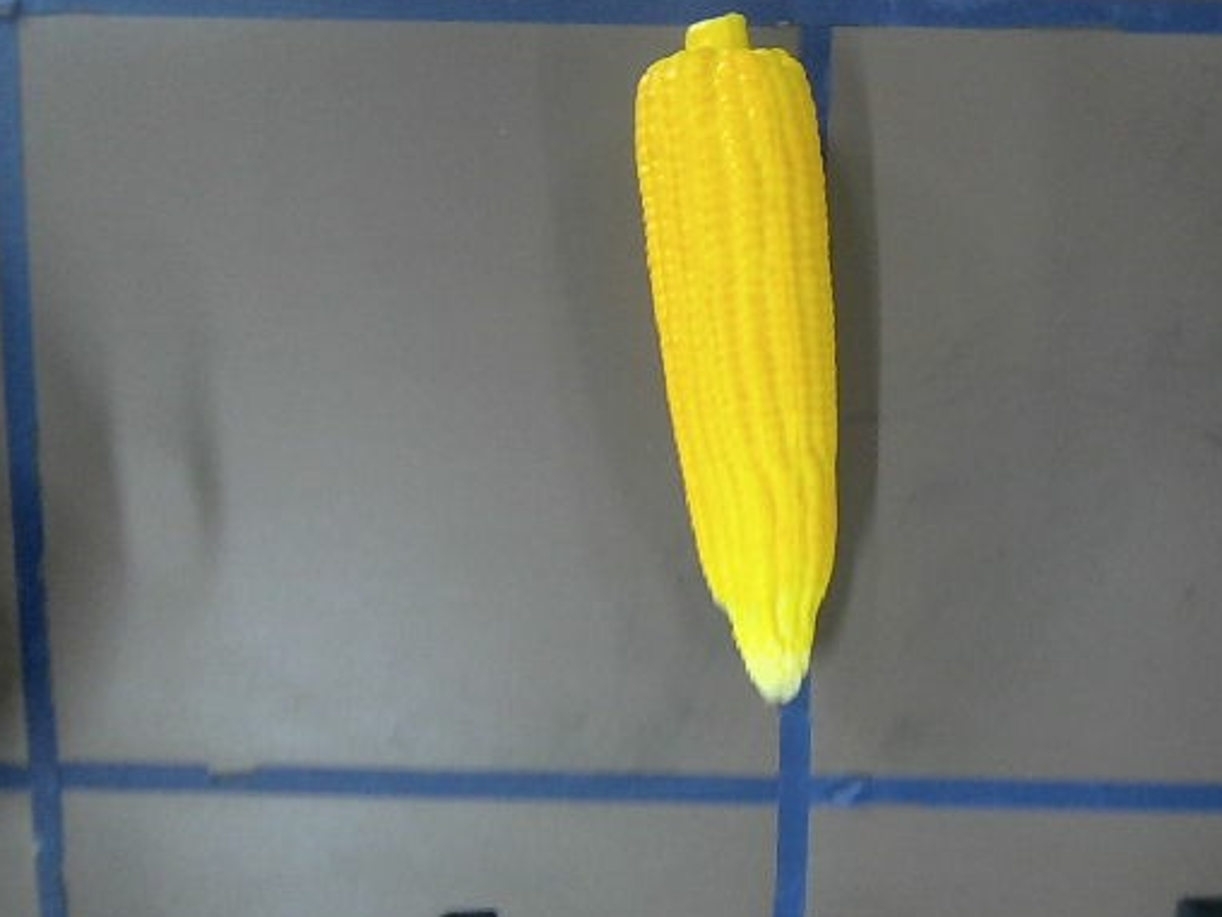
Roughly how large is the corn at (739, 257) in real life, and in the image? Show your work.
Real size ≈ 19.0 cm
Edges: (713, 19), (789, 698)
Apparent size = √((789 - 713)² + (698 - 19)²) = 683 px
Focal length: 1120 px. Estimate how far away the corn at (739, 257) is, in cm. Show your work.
Distance = focal length · real size / apparent size = 1120 · 19.0 / 683 = 31.2 cm
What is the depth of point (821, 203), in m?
0.306
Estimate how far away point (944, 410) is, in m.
0.342
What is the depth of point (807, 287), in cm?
29.9
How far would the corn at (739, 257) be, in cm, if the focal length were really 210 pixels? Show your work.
Distance = focal length · real size / apparent size = 210 · 19.0 / 683 = 5.8 cm
